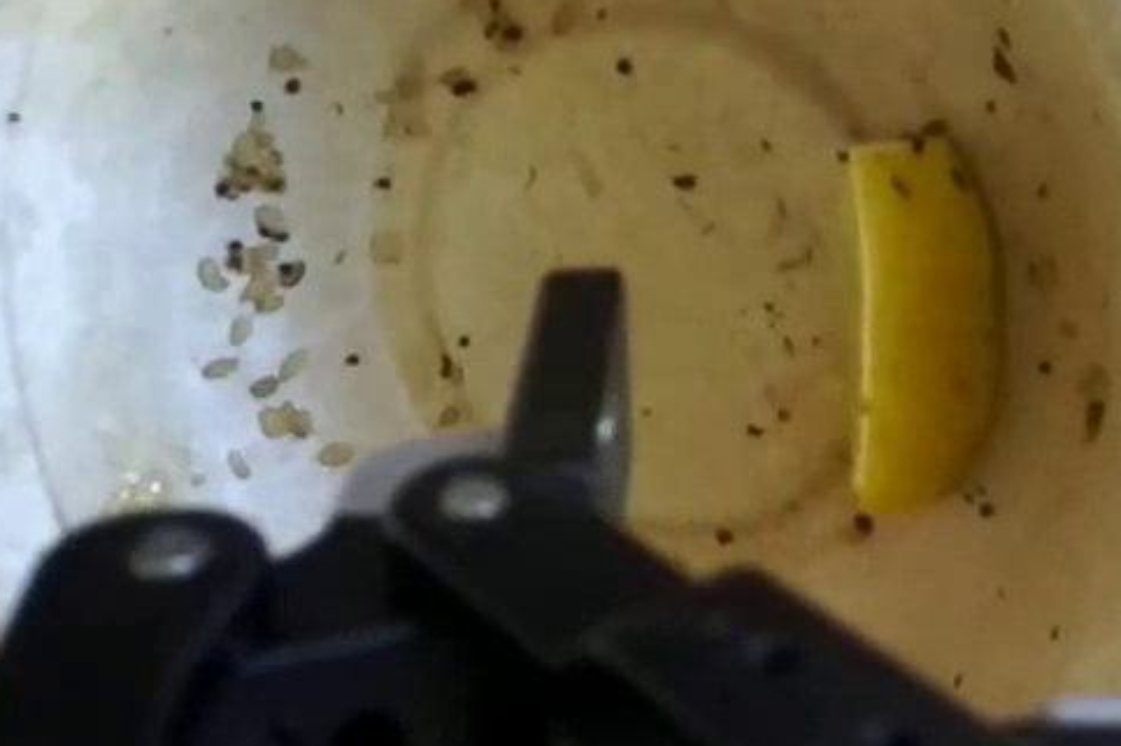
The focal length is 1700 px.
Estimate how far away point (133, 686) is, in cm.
9.4
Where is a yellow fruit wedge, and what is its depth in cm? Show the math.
Location: (917, 205)
Opposite edges: (922, 136), (928, 503)
Size in pixels = sqrt((928 - 922)^2 + (503 - 136)^2) = 367 px
Physical size: about 5.5 cm
Depth = focal length * physical size / size in pixels = 1700 * 5.5 / 367 = 25.5 cm
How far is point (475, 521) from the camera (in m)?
0.11
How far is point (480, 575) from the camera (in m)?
0.11
